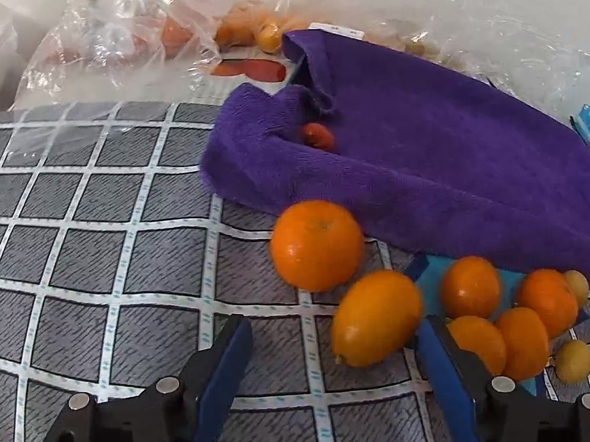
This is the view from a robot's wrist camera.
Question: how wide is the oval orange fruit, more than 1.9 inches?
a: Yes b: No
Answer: b

